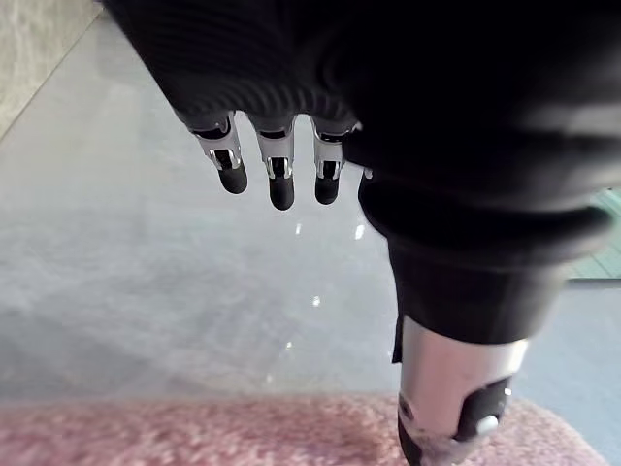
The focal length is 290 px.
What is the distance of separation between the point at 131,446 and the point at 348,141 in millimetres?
130

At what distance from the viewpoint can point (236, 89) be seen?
7.5 centimetres

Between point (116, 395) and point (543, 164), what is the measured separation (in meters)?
0.139

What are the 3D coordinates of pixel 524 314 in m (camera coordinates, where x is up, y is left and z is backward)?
(-0.014, -0.042, -0.059)

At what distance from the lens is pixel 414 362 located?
7.2cm

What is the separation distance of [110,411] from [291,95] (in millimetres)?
123

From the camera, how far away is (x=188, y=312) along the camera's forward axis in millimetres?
131

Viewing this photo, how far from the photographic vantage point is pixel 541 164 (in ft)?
0.148

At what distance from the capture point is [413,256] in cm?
6.0

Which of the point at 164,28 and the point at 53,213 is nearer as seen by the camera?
the point at 164,28

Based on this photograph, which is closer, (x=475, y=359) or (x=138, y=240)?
(x=475, y=359)

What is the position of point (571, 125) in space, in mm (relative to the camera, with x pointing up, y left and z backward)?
(18, -37, -43)

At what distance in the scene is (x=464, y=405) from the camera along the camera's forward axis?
0.071 metres

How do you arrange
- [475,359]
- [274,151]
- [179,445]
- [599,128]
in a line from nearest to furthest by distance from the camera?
[599,128]
[475,359]
[179,445]
[274,151]

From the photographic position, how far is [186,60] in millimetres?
67

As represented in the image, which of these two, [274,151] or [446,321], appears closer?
[446,321]

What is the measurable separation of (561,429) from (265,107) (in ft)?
0.695

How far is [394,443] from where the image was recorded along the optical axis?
121 millimetres

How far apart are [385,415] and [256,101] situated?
132 mm

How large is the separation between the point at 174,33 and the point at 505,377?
10.7cm

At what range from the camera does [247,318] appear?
0.455 feet

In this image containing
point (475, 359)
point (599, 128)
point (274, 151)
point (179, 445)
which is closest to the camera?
point (599, 128)

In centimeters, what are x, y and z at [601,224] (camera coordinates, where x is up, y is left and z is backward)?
(0.4, -5.1, -5.2)
